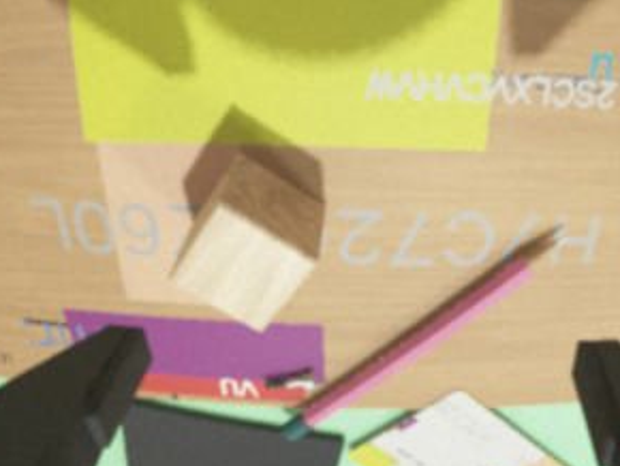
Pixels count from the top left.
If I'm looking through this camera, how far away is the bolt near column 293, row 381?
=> 20.3 centimeters or so.
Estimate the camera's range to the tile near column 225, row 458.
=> Estimated at 23.2 centimeters.
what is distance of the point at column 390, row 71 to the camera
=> It's about 14.9 centimeters away.
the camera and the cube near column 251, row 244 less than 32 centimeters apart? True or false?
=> true
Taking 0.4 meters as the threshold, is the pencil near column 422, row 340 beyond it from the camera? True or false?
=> false
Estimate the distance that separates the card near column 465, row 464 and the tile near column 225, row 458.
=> Roughly 9.1 centimeters.
